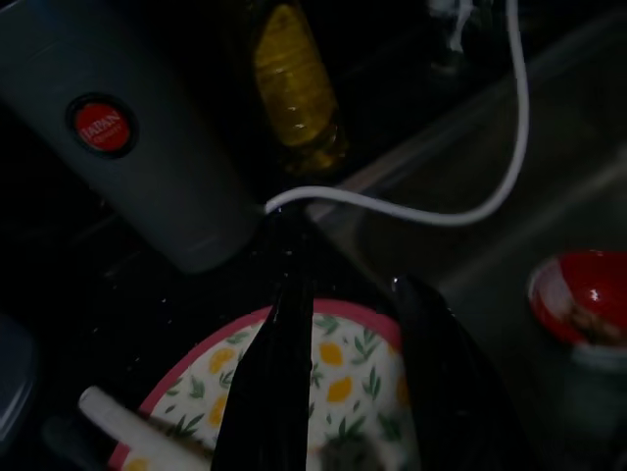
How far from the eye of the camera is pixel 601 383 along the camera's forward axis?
0.390 metres

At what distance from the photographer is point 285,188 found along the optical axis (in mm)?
441

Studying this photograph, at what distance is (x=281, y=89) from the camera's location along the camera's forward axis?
1.324ft

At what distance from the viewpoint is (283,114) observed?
41.9 cm

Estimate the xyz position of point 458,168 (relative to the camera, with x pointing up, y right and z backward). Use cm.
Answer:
(7.6, 16.4, -46.8)

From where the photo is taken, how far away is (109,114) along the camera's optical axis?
0.277m

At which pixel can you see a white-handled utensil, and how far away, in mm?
(125, 417), 260 mm

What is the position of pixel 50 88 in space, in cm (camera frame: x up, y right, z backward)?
(9.5, -17.6, -26.1)

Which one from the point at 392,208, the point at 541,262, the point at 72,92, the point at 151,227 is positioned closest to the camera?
the point at 72,92

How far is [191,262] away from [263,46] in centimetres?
21.4

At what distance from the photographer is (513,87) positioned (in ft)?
1.518

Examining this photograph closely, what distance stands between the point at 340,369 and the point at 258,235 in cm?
19.0

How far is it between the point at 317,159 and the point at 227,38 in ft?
0.499

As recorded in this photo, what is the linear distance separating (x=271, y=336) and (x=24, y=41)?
0.274 metres

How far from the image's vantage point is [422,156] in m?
0.445

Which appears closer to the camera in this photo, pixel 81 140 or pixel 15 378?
pixel 81 140

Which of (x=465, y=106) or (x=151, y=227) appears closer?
(x=151, y=227)

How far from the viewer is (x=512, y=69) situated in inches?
18.37
